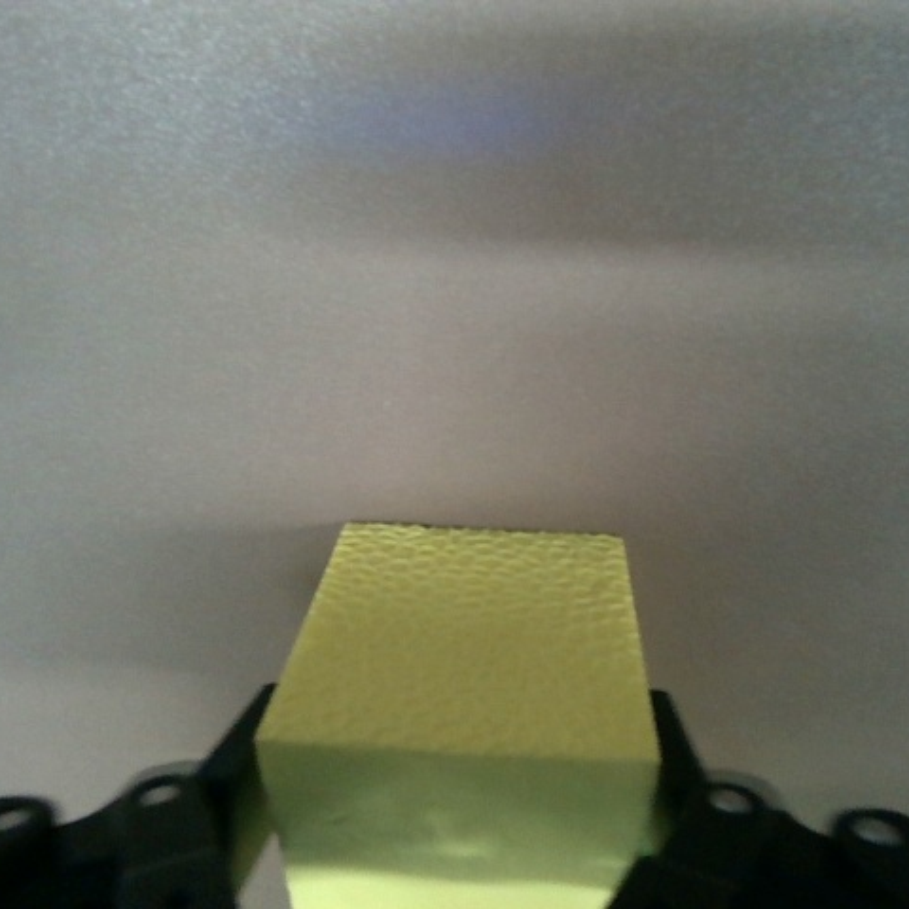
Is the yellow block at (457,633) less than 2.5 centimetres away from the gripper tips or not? no
